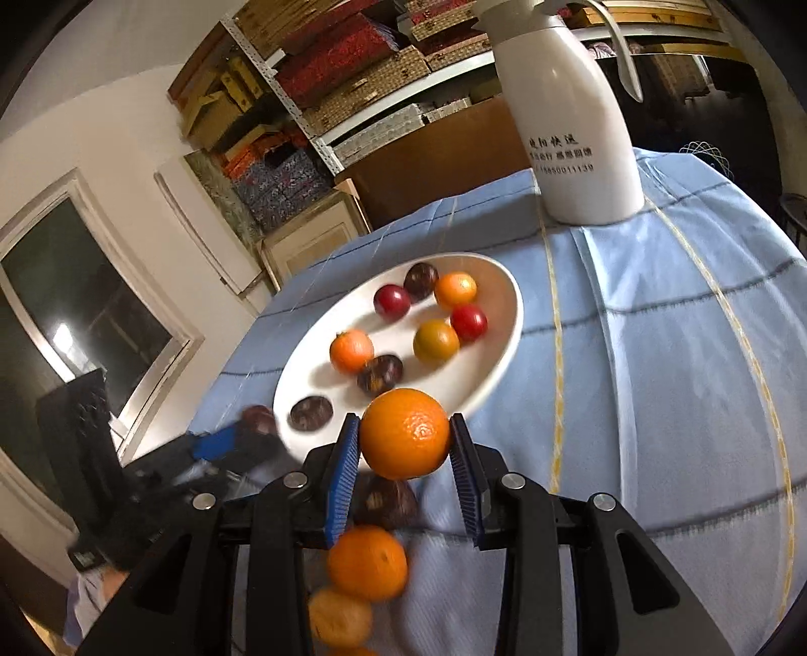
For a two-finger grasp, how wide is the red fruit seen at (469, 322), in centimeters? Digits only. 2.7
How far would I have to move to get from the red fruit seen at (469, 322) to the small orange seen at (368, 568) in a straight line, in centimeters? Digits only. 19.2
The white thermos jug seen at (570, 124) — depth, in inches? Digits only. 8.9
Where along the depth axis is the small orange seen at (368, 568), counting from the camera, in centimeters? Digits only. 13.3
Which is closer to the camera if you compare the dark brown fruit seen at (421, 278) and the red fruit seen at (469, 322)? red fruit
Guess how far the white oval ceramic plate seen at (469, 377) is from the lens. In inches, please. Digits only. 9.2
